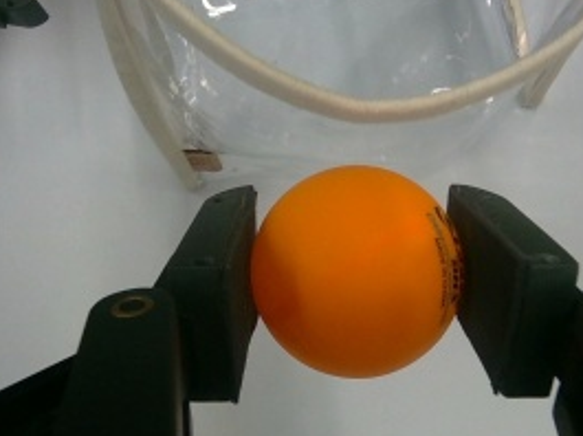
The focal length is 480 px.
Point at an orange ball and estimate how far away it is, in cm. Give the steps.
Position in the image: (355, 254)
Opposite edges: (356, 166), (356, 375)
Span in pixels = 375 − 166 = 209 px
Real span ≈ 4.1 cm
Distance = focal length × real span ÷ span in pixels = 480 × 4.1 ÷ 209 = 9.4 cm
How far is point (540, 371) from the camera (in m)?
0.080
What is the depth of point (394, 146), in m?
0.315
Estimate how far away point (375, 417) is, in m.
0.298
